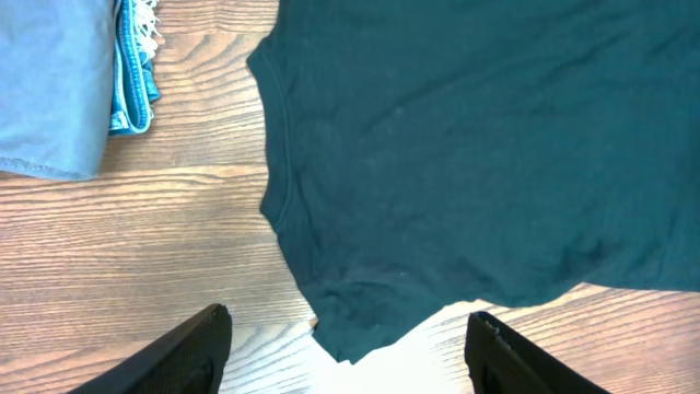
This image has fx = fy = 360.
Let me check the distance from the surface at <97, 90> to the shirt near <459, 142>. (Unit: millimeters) 314
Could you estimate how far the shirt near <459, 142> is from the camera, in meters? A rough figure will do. 0.37
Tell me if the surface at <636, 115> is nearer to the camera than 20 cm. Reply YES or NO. NO
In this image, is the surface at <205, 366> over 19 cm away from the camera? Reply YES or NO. NO
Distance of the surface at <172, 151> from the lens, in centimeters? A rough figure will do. 33
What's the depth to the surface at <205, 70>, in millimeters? 330
